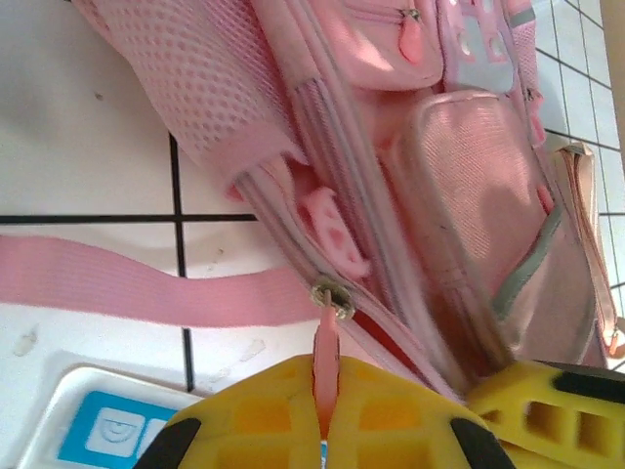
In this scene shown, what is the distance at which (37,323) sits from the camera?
152mm

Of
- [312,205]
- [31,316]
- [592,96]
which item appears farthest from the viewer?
[592,96]

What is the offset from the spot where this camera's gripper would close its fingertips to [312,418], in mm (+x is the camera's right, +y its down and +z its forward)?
(-1, -4, -29)

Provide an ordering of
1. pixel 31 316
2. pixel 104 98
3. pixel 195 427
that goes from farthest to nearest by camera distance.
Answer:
pixel 104 98 → pixel 31 316 → pixel 195 427

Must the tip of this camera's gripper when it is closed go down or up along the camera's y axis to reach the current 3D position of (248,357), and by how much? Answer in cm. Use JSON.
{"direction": "down", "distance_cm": 2.9}

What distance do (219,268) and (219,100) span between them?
0.362 ft

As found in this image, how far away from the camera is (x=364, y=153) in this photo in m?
0.130

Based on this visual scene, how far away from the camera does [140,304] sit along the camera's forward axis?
0.172 meters

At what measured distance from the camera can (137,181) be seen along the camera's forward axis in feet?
0.590

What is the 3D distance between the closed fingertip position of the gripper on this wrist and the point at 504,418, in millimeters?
69

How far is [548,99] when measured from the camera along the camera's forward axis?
0.461m

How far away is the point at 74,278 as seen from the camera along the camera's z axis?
0.156m

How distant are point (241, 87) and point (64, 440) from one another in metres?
0.151

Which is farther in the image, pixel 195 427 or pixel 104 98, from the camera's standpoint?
pixel 104 98

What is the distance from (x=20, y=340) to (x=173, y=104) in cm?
11.5

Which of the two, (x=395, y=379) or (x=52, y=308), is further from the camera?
(x=52, y=308)

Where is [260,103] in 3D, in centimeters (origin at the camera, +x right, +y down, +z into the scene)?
(-1.5, -4.0, 11.4)

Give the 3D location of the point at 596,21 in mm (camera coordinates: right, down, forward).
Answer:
(447, -338, 600)

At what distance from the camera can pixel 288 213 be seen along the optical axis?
0.106m

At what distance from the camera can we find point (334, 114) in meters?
0.127

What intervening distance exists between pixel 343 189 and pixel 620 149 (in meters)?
0.679

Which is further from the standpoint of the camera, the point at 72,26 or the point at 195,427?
the point at 72,26

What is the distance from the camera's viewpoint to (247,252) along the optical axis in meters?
0.209

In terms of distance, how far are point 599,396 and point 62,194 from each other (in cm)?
20.3

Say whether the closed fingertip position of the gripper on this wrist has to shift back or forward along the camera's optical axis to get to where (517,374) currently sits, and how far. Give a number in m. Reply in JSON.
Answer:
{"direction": "forward", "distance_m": 0.032}

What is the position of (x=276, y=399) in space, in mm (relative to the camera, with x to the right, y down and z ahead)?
(-6, 30, 72)
